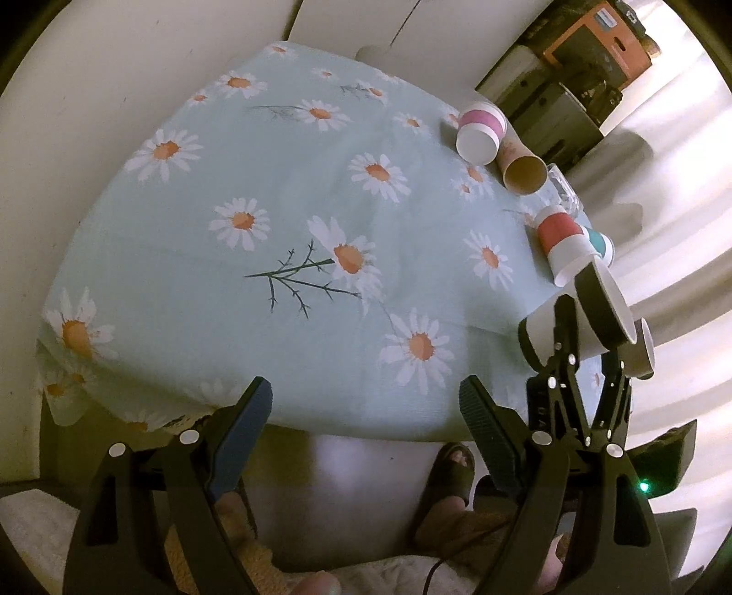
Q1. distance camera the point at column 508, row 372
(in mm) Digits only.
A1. 210

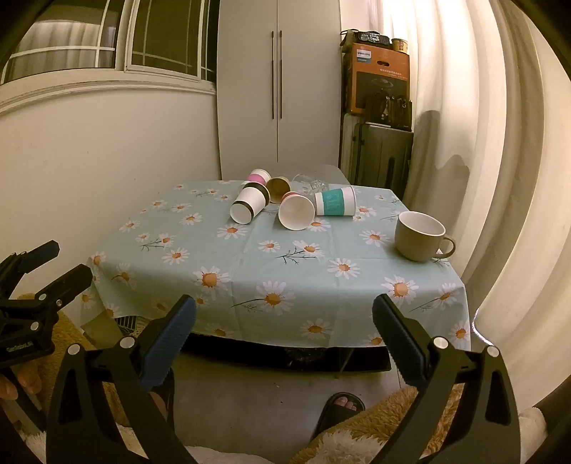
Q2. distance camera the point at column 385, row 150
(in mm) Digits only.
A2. 1121

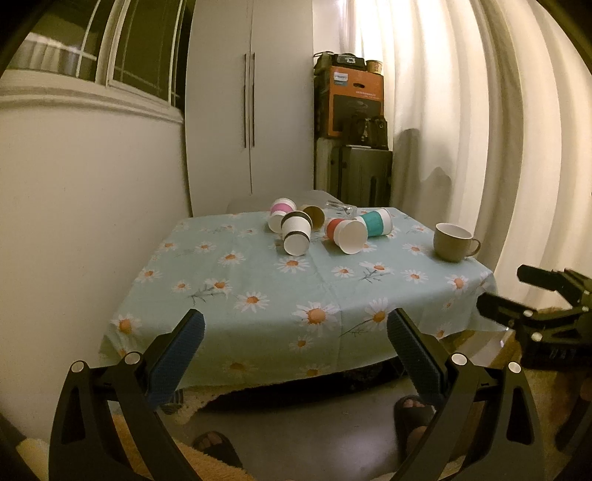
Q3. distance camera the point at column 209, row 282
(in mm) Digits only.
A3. 390

